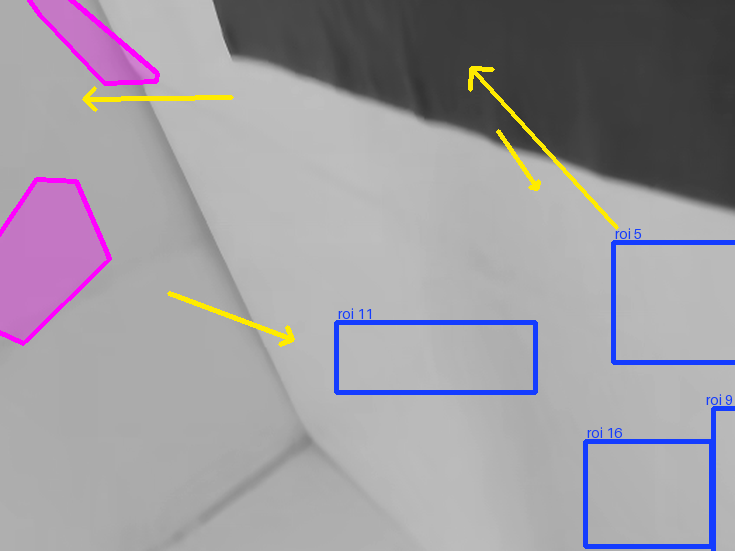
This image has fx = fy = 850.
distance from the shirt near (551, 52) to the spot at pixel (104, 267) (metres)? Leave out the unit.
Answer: 0.749
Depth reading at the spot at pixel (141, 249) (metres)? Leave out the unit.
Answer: 1.008
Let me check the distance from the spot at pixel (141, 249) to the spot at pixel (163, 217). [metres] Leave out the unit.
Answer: 0.046
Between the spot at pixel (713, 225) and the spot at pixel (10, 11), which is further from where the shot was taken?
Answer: spot at pixel (10, 11)
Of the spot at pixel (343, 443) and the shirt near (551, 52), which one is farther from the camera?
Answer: spot at pixel (343, 443)
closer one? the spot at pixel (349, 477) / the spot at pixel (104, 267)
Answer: spot at pixel (104, 267)
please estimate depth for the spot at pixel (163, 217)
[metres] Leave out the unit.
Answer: 1.011
